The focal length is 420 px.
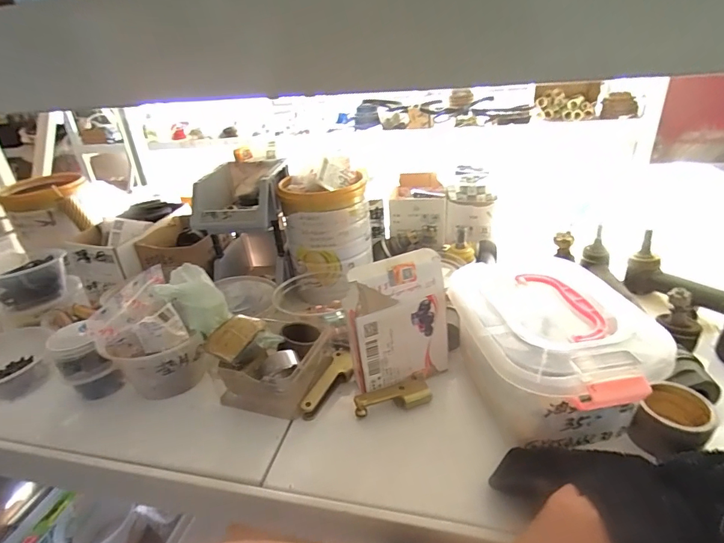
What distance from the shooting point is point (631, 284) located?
1.913 ft

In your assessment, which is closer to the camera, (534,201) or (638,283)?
(638,283)

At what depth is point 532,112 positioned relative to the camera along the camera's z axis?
5.560 feet

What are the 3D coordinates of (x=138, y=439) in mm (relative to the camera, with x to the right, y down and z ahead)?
(-228, 172, 428)

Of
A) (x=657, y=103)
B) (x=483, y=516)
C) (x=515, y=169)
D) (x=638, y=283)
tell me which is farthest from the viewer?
(x=515, y=169)

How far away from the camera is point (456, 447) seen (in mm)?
401

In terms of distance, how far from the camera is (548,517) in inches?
11.83

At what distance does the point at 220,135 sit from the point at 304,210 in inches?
70.26

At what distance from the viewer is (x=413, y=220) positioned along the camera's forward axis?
27.29 inches

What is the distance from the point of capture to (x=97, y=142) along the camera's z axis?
215.7cm

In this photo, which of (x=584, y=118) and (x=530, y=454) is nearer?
(x=530, y=454)

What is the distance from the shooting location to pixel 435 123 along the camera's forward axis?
1.841 m

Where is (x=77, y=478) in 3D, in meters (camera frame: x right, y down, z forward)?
(-0.278, 0.202, 0.410)

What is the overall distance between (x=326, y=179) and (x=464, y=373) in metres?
0.307

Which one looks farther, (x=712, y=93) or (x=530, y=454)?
(x=712, y=93)

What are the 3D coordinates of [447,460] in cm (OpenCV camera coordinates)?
(8.0, 17.9, 39.7)

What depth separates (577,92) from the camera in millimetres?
1695

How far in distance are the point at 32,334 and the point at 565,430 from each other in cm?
63.0

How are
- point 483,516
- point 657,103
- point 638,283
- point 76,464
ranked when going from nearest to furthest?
point 483,516, point 76,464, point 638,283, point 657,103

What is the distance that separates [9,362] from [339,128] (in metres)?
1.739

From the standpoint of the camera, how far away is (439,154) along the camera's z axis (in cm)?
194.1

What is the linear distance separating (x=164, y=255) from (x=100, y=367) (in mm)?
197

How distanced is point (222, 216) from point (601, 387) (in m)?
0.464
